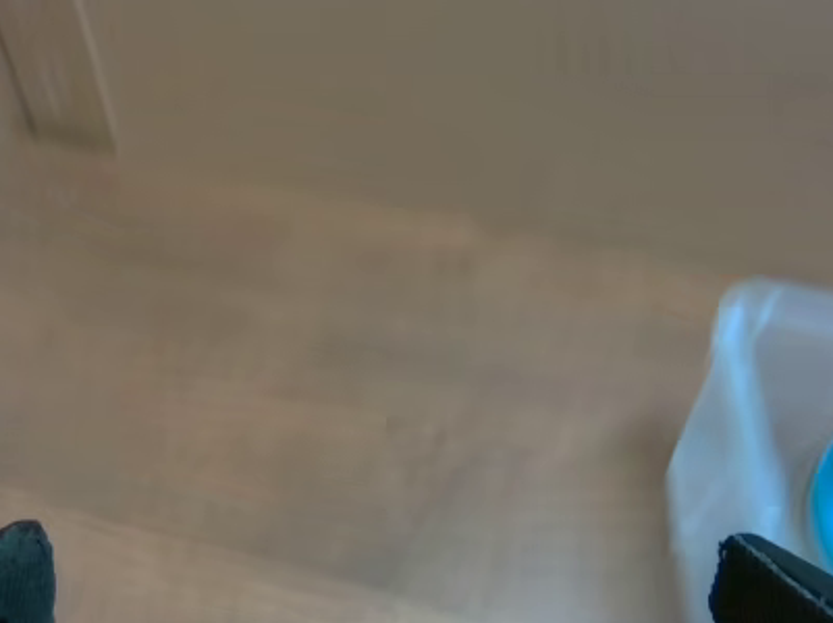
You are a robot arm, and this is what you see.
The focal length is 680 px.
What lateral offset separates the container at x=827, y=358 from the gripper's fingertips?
258 millimetres right

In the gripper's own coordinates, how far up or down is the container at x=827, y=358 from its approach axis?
123 millimetres down

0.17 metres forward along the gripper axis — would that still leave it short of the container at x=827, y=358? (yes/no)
yes

